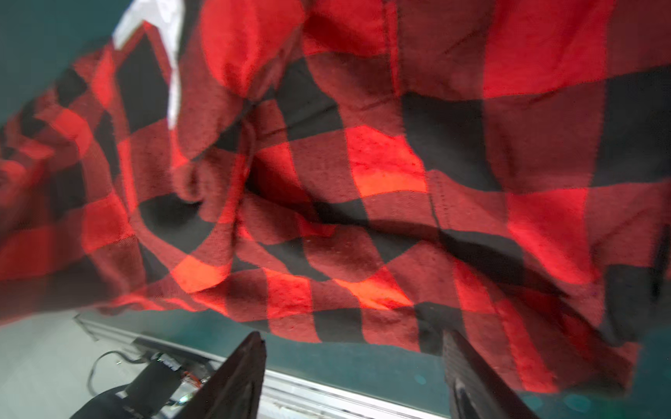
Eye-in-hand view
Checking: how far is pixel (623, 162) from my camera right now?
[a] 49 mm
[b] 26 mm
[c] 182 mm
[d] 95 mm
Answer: d
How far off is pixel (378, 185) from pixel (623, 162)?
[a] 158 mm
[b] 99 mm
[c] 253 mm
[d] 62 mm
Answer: b
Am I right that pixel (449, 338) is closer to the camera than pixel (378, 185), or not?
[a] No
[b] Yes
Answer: b
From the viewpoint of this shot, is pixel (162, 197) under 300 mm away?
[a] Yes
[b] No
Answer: a
